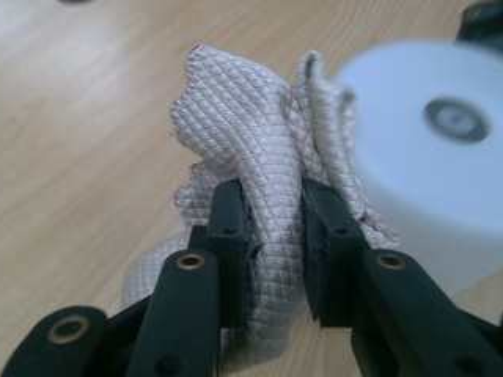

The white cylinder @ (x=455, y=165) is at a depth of ten centimetres.
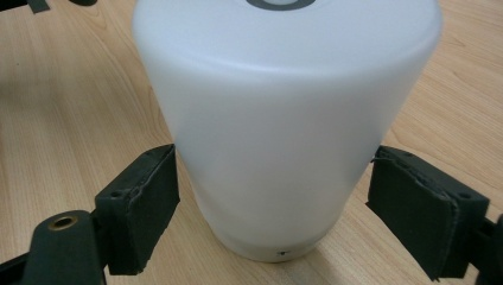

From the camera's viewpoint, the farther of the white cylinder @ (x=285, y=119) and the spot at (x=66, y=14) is the spot at (x=66, y=14).
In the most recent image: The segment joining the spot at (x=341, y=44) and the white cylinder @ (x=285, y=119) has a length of two centimetres.
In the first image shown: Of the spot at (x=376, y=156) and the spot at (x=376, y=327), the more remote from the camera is the spot at (x=376, y=156).
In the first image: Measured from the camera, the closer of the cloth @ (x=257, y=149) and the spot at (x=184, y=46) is the cloth @ (x=257, y=149).
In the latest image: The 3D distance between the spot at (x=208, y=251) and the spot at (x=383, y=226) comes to ten centimetres.
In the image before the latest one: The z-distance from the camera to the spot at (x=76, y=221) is twenty-one centimetres.
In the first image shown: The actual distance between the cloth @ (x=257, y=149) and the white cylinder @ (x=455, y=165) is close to six centimetres.
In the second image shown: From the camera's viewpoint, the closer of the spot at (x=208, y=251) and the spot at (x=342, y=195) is the spot at (x=342, y=195).
